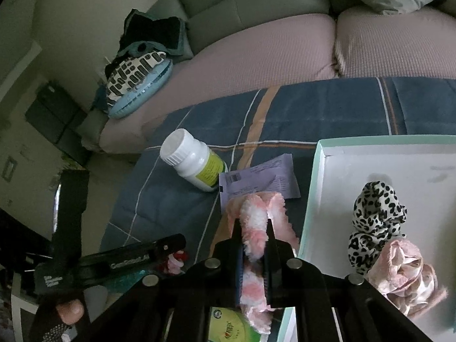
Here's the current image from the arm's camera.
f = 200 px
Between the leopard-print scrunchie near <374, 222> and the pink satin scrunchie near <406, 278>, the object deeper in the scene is the leopard-print scrunchie.
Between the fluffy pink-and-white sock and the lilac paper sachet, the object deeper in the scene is the lilac paper sachet.
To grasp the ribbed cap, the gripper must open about 4.9 cm.
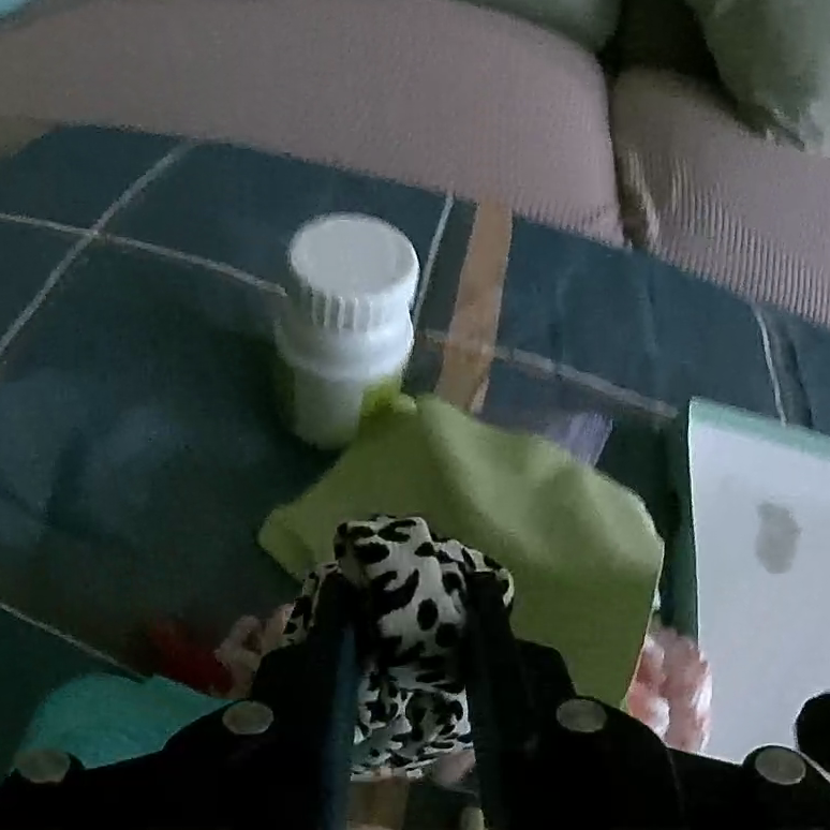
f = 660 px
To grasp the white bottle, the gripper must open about 5.8 cm.
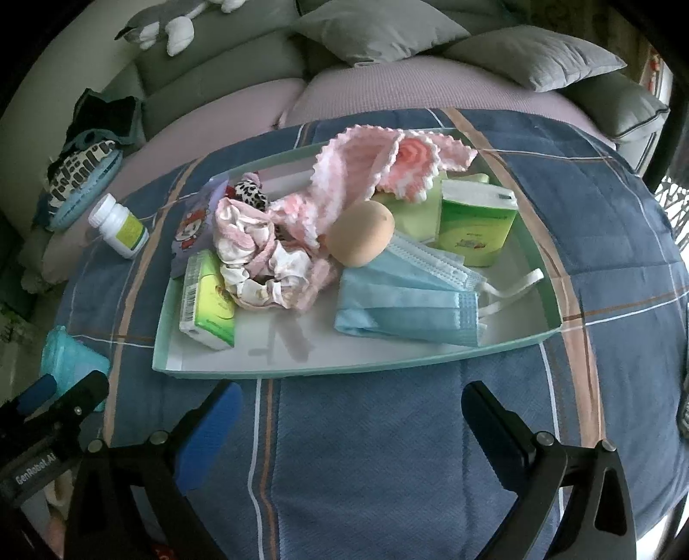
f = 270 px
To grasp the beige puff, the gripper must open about 4.8 cm.
